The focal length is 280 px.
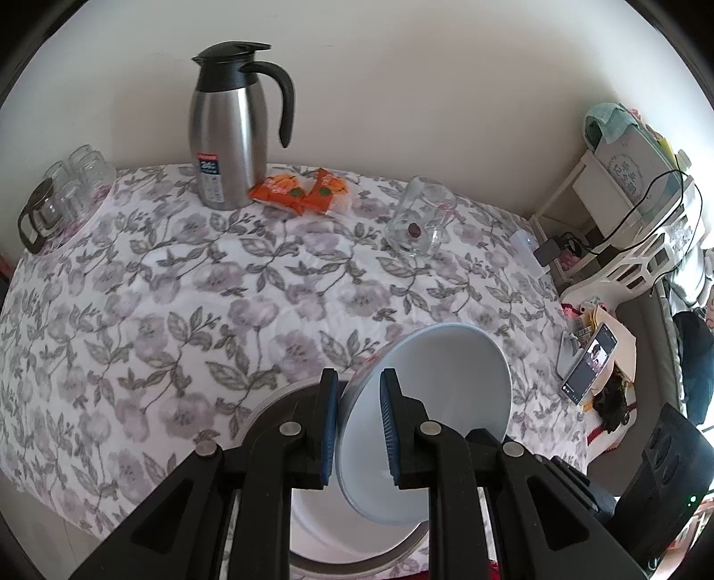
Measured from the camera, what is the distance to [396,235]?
42.2cm

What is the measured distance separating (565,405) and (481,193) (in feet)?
1.71

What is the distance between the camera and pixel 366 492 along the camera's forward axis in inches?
4.80

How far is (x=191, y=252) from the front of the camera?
35.3 centimetres

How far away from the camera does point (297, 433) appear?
0.08m

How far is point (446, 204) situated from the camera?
1.188 feet

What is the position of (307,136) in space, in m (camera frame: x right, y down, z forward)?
(-0.094, -0.327, 0.448)

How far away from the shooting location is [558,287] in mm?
529

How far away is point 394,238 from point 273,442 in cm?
39.8

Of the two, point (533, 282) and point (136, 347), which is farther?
point (533, 282)

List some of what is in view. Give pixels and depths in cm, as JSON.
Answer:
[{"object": "bench", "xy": [179, 286], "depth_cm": 32.8}]

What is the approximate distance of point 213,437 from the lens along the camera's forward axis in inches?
10.40

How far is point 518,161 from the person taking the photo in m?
0.50

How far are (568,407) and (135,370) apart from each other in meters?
0.73

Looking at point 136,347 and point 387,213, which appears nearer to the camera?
point 136,347

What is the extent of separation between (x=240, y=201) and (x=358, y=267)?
0.739 ft

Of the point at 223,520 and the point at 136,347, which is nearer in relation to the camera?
the point at 223,520

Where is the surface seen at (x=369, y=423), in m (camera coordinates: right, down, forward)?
(0.008, 0.064, 0.142)
